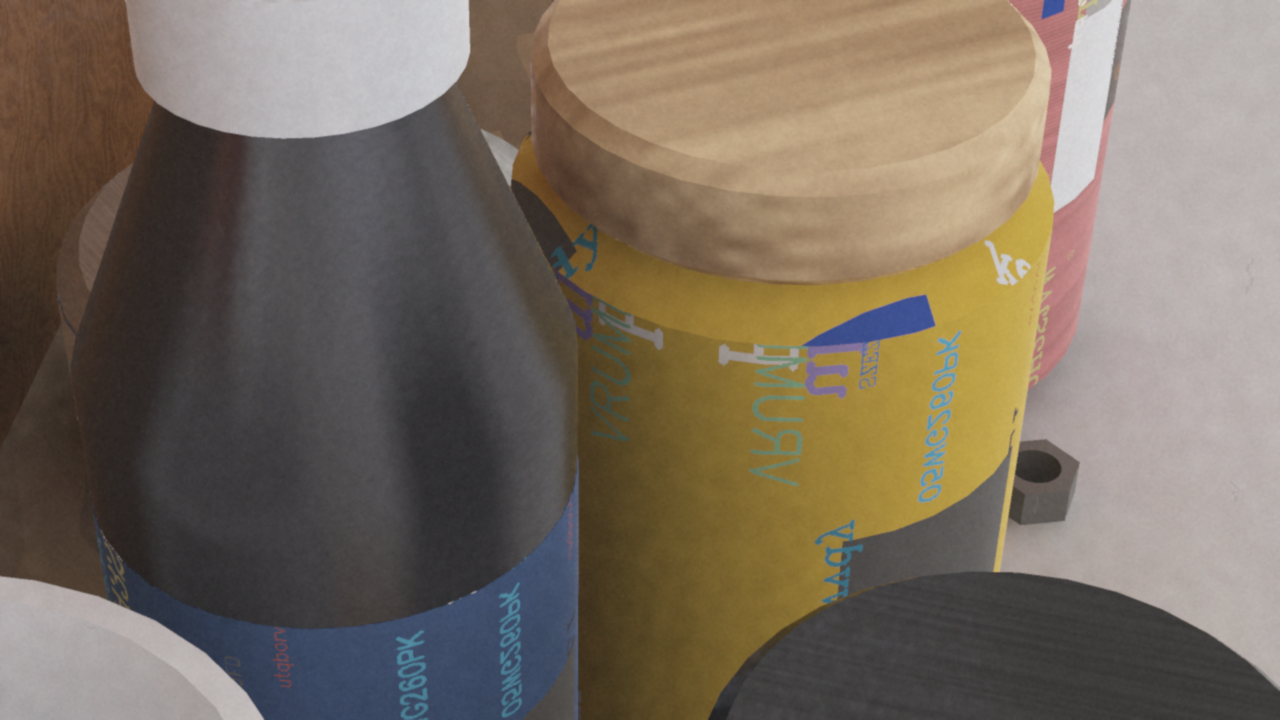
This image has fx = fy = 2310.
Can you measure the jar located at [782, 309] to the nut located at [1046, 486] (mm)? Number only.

124

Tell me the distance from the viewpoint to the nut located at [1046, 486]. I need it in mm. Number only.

366

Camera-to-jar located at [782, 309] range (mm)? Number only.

256

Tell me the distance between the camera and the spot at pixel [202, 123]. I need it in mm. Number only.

197

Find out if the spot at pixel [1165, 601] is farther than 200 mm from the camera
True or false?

True

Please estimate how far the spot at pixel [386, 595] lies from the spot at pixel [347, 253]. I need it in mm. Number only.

34

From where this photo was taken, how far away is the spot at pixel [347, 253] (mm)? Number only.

203

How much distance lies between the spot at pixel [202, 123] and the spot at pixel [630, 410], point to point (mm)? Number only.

83

